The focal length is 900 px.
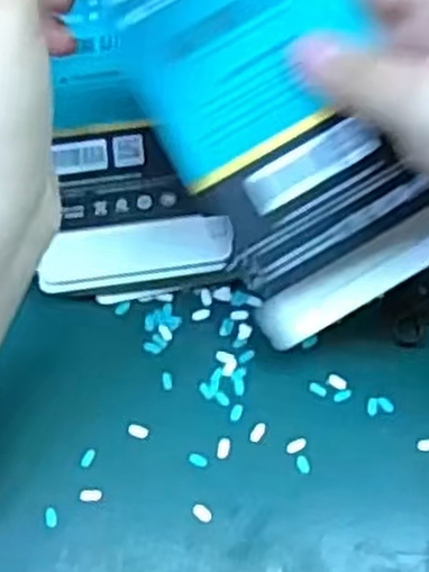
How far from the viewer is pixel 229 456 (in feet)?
1.117

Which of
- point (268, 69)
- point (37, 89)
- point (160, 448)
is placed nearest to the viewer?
point (37, 89)

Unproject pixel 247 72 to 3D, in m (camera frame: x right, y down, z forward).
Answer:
(0.011, -0.073, 0.311)

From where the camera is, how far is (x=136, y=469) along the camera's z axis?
339 mm

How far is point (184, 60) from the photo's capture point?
31.0 centimetres

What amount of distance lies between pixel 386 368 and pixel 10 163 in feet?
0.555

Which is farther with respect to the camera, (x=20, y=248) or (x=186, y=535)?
(x=186, y=535)

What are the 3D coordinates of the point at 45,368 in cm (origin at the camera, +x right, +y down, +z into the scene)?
(-6.6, 3.2, 35.2)

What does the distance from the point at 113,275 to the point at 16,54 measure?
4.54 inches

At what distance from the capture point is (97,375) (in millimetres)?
353

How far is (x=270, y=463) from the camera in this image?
340 millimetres

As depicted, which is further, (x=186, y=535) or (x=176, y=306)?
(x=176, y=306)

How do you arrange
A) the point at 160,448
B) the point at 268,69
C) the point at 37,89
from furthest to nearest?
the point at 160,448
the point at 268,69
the point at 37,89

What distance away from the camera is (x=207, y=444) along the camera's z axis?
34.2 cm

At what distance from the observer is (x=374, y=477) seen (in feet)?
1.114

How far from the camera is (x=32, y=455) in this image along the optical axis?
0.337m

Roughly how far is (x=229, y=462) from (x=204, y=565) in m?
0.039

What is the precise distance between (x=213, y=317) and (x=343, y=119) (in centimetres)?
9.7

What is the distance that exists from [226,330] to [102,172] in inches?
3.26

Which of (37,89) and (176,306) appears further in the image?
(176,306)

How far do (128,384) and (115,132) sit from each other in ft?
0.351

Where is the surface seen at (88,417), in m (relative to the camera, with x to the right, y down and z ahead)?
(-0.049, 0.051, 0.346)

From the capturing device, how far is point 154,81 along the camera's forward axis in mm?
310
